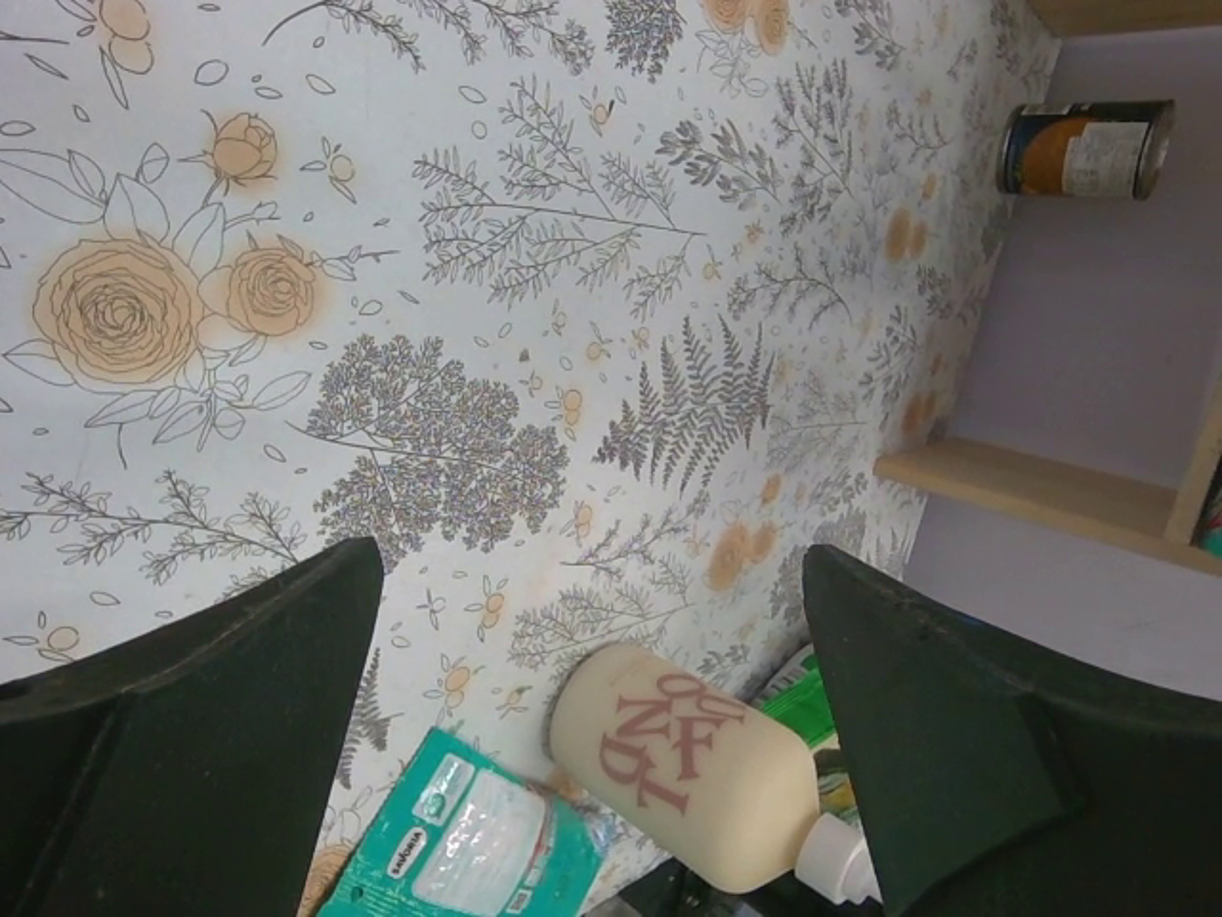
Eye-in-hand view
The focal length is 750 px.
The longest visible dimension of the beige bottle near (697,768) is 13.0cm.
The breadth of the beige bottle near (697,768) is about 7.2cm.
